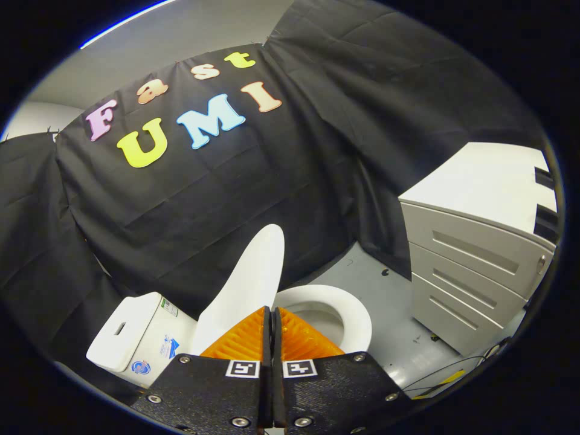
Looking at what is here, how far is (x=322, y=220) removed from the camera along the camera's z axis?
124.3 cm

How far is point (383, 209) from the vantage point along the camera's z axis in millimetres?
1043

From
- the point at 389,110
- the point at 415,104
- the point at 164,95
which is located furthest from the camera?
the point at 164,95

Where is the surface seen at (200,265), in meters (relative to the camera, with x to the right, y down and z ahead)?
(-0.497, 0.307, 1.001)

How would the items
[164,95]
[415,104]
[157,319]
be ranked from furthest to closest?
[164,95]
[415,104]
[157,319]

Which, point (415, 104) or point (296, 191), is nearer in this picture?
point (415, 104)

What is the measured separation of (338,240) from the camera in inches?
51.06

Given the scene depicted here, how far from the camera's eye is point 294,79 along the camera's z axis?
3.154 feet

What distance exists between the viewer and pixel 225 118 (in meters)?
1.002

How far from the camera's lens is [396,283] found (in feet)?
2.683

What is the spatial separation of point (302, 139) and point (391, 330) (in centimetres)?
124.2

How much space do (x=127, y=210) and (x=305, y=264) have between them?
114.2 centimetres

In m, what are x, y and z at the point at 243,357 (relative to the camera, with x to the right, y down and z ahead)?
(-0.021, 0.077, 0.070)

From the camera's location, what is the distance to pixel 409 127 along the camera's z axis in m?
0.658

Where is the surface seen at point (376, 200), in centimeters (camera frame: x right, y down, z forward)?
(48.6, -11.4, 104.4)

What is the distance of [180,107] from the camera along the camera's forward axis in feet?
2.979

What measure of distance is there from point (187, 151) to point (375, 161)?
1009mm

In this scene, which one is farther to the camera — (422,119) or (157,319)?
(422,119)

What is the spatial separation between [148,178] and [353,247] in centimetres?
136.4

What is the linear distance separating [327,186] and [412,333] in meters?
1.046

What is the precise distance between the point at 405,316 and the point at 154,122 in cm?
174.0

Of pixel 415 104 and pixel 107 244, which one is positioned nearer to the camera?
pixel 415 104

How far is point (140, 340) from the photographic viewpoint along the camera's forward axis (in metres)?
0.257
